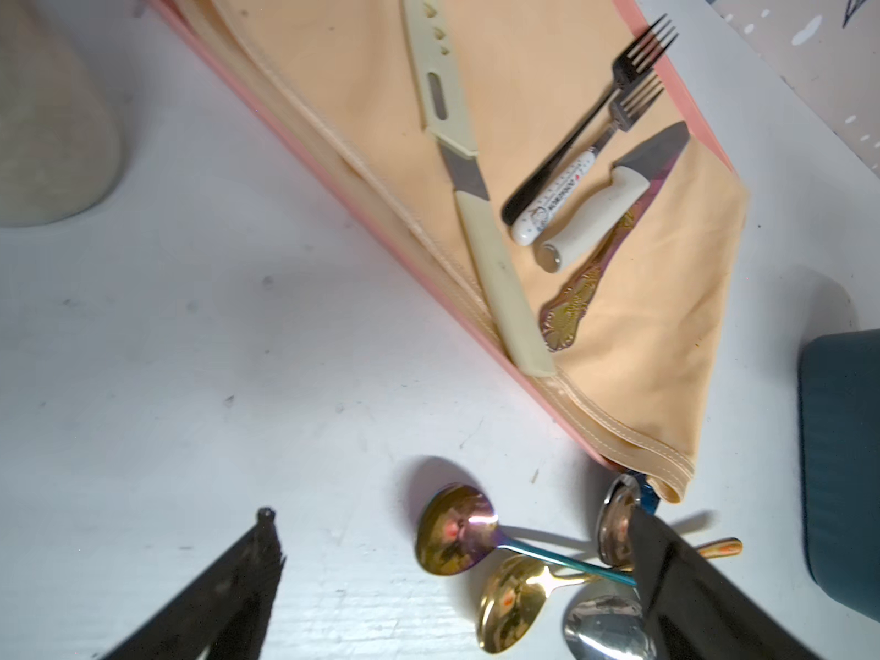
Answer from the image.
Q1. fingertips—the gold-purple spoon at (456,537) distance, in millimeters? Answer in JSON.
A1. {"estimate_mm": 83}

